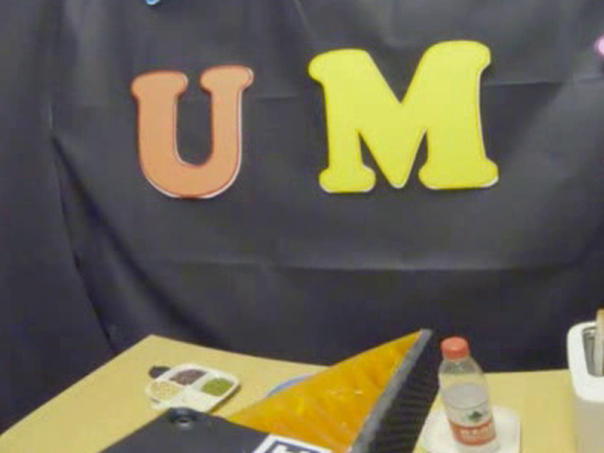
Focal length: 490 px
Tell me how far it is between point <461, 363> and point <499, 233>. Answer in cm. Leave out the unit.
Answer: 39.0
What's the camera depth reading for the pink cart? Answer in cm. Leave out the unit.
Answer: not in this picture
